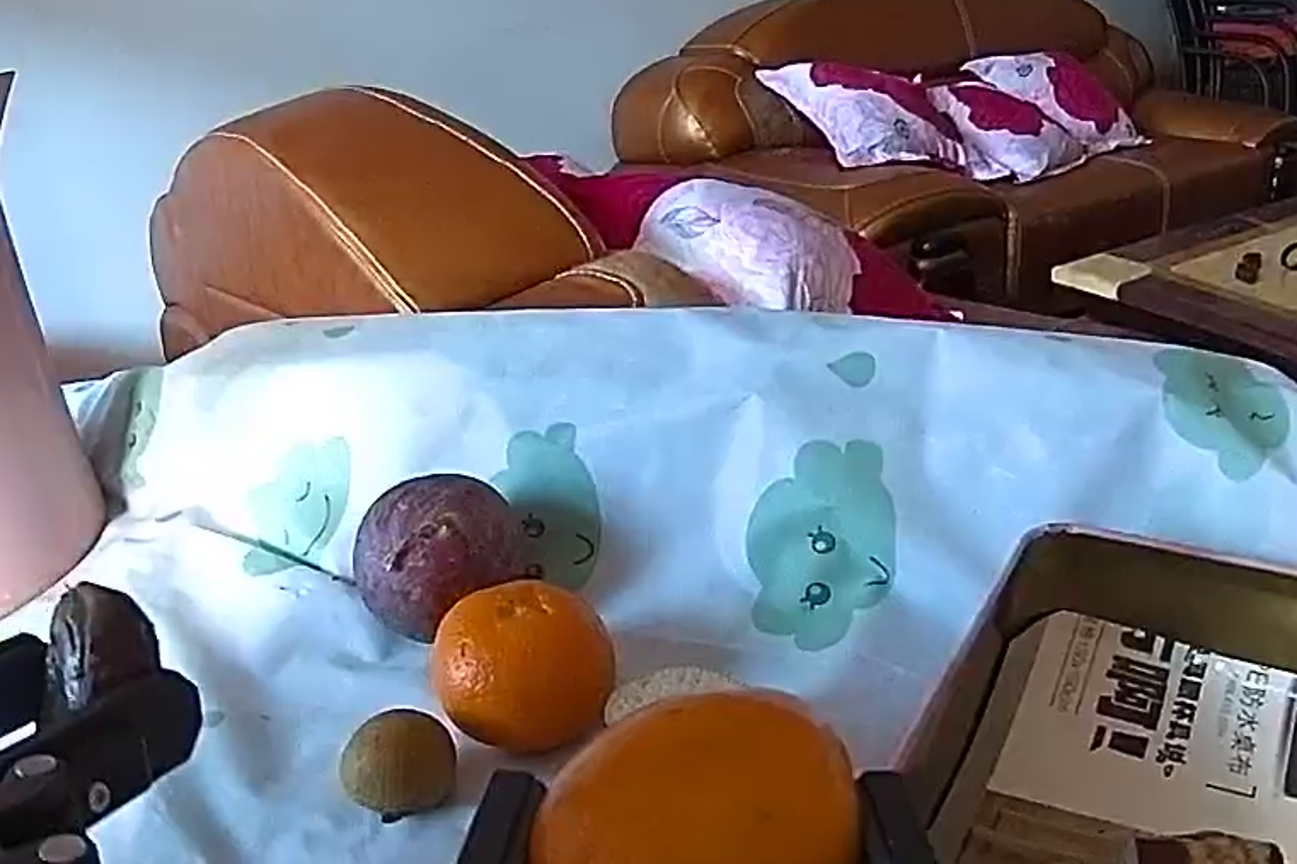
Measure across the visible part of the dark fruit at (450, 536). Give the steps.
Physical size ≈ 5.0 cm
Endpoints: (361, 598), (504, 500)
Size in the image = √((504 - 361)² + (598 - 500)²) = 173 px
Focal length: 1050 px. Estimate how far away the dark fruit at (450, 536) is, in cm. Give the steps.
Distance = focal length × physical size / size in the image = 1050 × 5.0 / 173 = 30.3 cm
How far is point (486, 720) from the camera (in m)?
0.25
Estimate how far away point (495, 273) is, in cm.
115.9
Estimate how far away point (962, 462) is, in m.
0.29
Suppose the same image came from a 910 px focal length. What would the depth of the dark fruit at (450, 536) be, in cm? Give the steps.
Distance = focal length × physical size / size in the image = 910 × 5.0 / 173 = 26.3 cm
